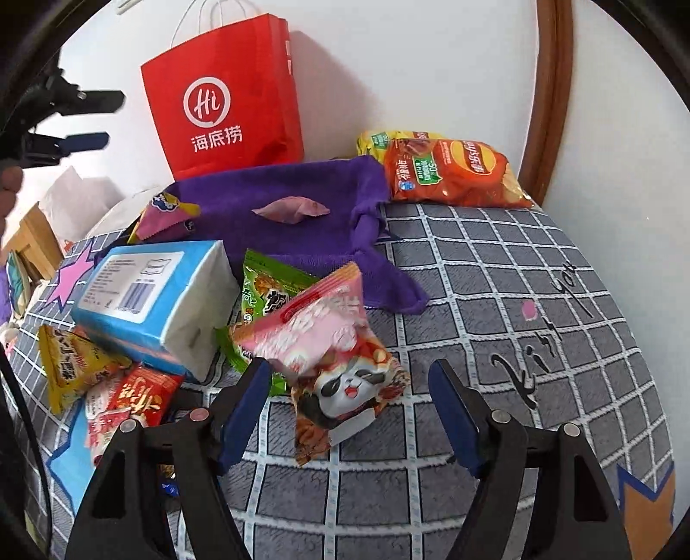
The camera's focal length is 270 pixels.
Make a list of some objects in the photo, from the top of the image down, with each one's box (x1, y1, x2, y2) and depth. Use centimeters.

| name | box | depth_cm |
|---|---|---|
| yellow chip bag | [357, 131, 445, 164] | 34.2 |
| orange chip bag | [384, 138, 532, 208] | 28.2 |
| purple towel | [167, 156, 429, 314] | 30.5 |
| pink snack packet | [128, 192, 201, 244] | 22.9 |
| pink snack packet | [252, 196, 330, 224] | 26.2 |
| blue white tissue pack | [72, 241, 239, 381] | 13.2 |
| green snack bag | [216, 249, 319, 395] | 14.5 |
| pink snack packet | [233, 262, 367, 382] | 10.9 |
| red snack packet | [235, 263, 410, 465] | 10.6 |
| red snack packet | [108, 364, 184, 427] | 12.4 |

